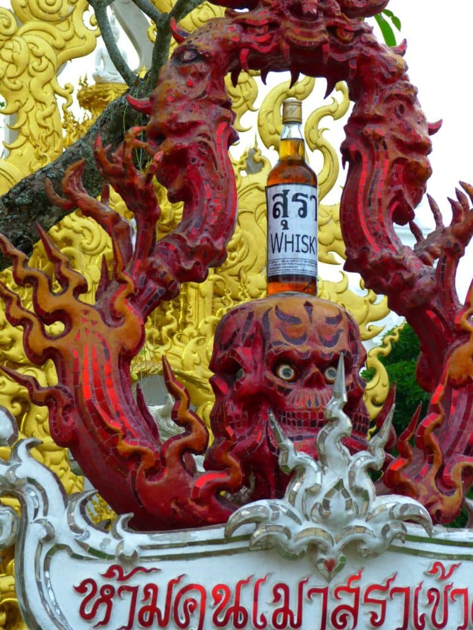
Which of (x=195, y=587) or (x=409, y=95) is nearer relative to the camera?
(x=195, y=587)

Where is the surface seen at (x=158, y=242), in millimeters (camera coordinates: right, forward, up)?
(-168, 2861, 156)

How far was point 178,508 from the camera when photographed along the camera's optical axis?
2.64 meters

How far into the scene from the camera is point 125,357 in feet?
9.00

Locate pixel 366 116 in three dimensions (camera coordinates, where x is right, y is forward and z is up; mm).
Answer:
(293, 3002, 447)

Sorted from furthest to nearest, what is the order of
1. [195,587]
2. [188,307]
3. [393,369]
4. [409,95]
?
1. [393,369]
2. [188,307]
3. [409,95]
4. [195,587]

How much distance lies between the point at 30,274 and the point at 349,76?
2.86 ft

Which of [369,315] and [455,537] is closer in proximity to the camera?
[455,537]

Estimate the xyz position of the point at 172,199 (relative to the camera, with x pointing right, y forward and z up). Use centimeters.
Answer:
(-14, 294, 26)

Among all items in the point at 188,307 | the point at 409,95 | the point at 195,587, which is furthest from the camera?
the point at 188,307

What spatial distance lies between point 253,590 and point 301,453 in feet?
0.92

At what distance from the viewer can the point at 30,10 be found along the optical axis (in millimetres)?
5594

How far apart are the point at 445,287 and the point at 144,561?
0.91m

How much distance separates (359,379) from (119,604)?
717mm

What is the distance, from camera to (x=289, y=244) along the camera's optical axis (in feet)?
9.59

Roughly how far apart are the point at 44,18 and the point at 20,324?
10.1ft

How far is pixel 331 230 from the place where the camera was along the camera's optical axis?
5660mm

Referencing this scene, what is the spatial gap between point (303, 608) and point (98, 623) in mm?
394

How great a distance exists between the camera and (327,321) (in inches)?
112

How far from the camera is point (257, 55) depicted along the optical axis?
2.97 metres

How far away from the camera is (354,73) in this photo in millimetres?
3027

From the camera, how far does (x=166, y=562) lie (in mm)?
2578
